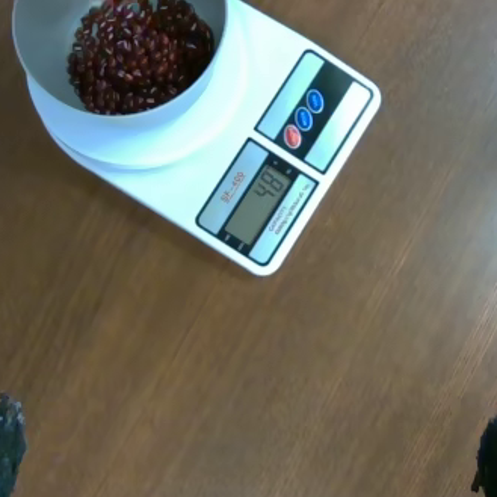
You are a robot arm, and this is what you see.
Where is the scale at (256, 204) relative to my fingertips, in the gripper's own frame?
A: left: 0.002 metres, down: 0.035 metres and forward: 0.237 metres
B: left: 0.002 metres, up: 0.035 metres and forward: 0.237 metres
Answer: A
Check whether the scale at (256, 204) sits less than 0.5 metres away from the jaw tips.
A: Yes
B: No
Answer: A
